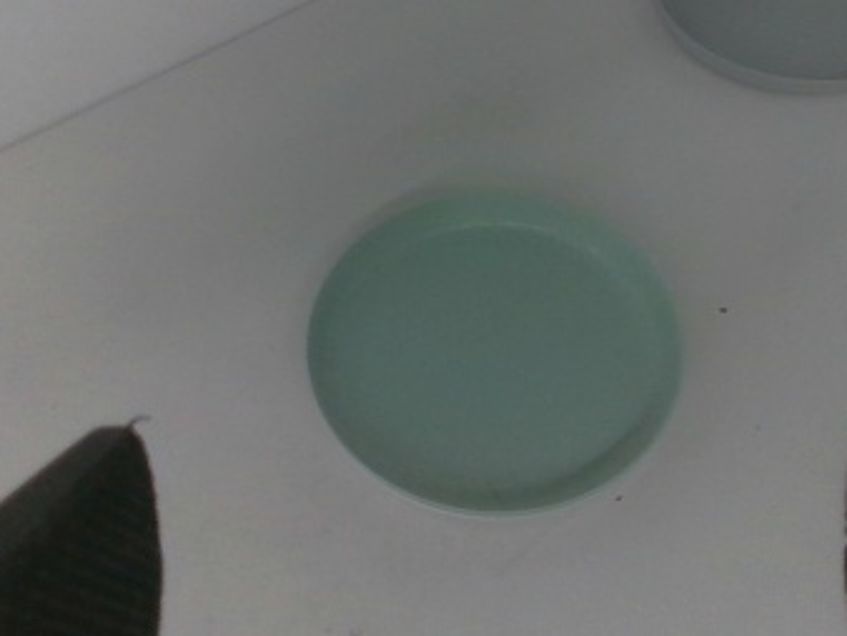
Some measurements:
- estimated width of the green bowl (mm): 188
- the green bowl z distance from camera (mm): 592
